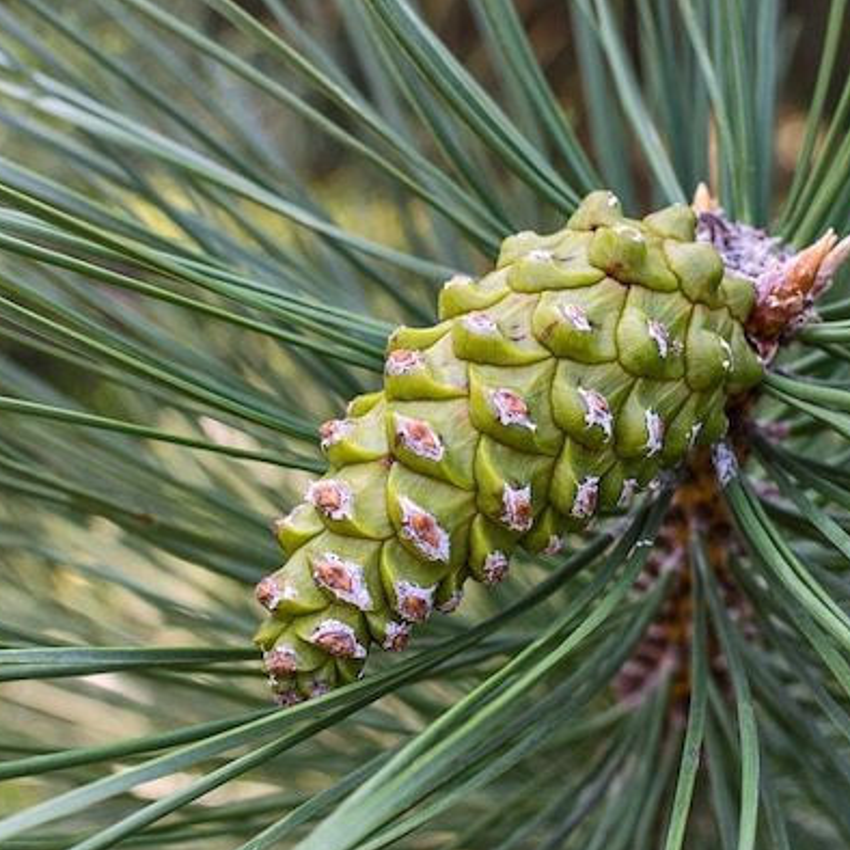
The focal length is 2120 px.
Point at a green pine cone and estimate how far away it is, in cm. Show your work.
Location: (505, 430)
Edge pixels: (264, 650), (713, 249)
Apparent size = sqrt((713 - 264)^2 + (650 - 249)^2) = 602 px
Physical size: about 7.3 cm
Depth = focal length * physical size / apparent size = 2120 * 7.3 / 602 = 25.7 cm
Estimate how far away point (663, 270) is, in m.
0.26
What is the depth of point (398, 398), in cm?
25.9
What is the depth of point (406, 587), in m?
0.25
